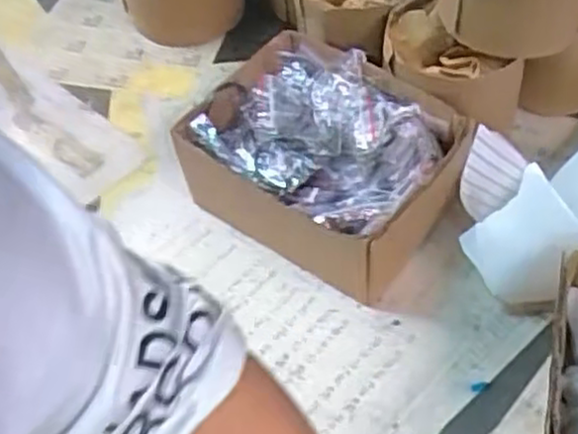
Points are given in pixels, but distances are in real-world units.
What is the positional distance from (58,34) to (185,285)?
0.538 m

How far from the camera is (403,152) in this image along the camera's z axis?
563mm

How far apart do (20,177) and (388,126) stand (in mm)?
349

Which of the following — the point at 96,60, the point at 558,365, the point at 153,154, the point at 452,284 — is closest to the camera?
the point at 558,365

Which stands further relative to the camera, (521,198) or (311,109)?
(311,109)

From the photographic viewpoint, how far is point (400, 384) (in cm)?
53.3

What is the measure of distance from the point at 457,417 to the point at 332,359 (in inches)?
3.92

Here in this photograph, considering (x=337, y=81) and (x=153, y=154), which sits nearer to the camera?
(x=337, y=81)

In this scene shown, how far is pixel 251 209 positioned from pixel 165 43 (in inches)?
11.97

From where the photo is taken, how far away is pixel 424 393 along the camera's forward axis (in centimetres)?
52.6

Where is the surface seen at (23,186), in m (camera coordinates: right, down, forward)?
(-0.086, -0.011, 0.263)

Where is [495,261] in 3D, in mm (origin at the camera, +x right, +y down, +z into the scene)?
(154, 33, 541)

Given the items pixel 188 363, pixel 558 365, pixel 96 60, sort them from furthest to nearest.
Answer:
pixel 96 60 > pixel 558 365 > pixel 188 363

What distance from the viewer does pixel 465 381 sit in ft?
1.738

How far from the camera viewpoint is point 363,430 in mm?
522

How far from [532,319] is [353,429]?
6.09 inches

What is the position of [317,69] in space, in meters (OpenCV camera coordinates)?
(0.024, -0.120, 0.606)

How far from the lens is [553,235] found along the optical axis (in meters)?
0.514

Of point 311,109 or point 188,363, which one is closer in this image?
point 188,363

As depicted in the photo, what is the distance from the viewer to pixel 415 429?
0.512m

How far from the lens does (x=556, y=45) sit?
548 millimetres

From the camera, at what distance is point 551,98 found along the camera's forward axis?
0.643 m

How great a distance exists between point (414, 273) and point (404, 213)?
72mm
